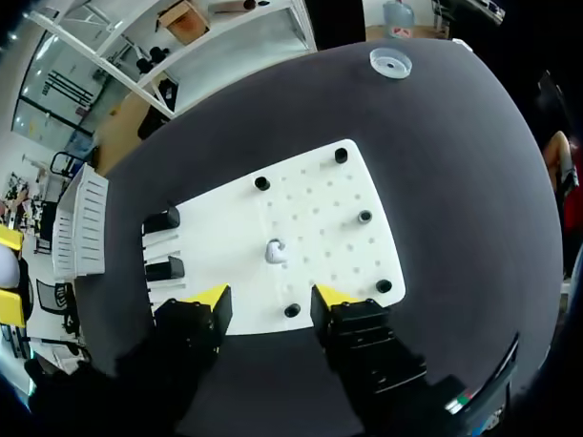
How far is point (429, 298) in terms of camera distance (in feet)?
0.480

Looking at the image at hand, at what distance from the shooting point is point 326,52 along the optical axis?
23.1cm

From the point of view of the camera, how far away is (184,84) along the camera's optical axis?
50.00 inches

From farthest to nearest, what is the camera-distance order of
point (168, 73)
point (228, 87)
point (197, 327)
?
point (168, 73)
point (228, 87)
point (197, 327)

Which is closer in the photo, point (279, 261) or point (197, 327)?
point (197, 327)

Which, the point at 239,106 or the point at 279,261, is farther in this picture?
the point at 239,106

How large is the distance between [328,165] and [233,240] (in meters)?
0.121

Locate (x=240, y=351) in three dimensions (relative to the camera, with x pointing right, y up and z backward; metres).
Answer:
(-0.051, -0.143, -0.177)

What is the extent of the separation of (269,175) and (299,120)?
0.077m

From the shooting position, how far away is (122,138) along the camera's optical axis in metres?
1.696

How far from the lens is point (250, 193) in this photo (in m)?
0.204

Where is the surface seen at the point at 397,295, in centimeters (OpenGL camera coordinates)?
(9.5, -6.8, -15.2)

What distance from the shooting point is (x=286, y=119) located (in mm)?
219

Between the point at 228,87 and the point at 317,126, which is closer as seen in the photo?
the point at 317,126

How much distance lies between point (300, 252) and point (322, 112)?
0.159 meters

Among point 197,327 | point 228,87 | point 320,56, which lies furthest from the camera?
point 228,87

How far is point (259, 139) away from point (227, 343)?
23.6cm

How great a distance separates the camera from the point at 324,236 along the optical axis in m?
0.178

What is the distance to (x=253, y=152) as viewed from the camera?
0.221m

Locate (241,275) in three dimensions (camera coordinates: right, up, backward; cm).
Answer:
(-4.8, -5.6, -18.9)

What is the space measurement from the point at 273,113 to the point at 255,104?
0.117 ft

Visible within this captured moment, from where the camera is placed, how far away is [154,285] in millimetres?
215

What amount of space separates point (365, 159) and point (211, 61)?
183.8 centimetres
